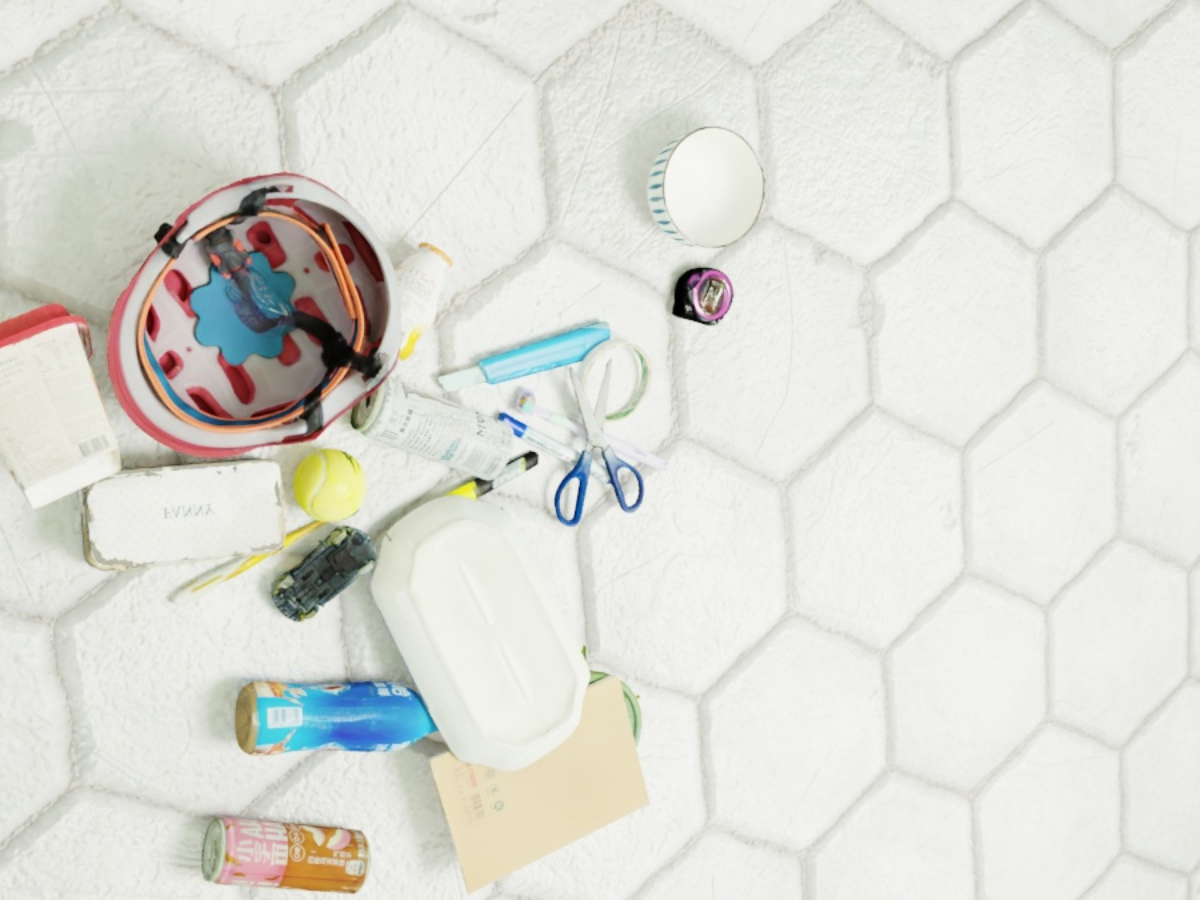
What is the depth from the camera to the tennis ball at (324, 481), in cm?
109.1
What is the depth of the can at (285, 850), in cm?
112.0
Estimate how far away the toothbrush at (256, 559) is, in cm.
110.0
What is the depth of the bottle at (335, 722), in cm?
112.9
